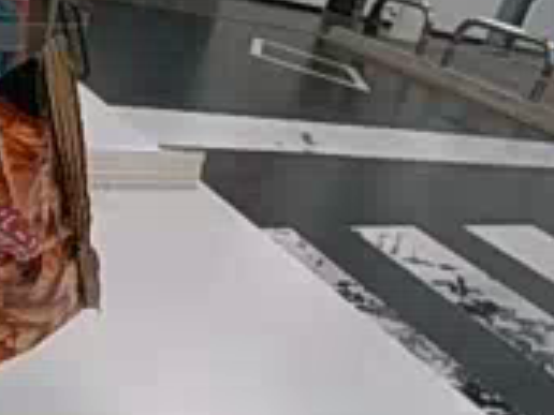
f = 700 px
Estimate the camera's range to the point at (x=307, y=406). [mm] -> Around 507mm.
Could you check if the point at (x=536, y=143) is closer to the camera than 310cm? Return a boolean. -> False
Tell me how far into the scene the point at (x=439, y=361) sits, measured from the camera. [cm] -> The point at (x=439, y=361) sits about 224.9cm away.
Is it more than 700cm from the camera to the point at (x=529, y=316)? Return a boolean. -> False
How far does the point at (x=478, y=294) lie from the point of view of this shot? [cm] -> Estimated at 281.7cm.
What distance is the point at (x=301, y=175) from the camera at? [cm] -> 353.8cm from the camera.
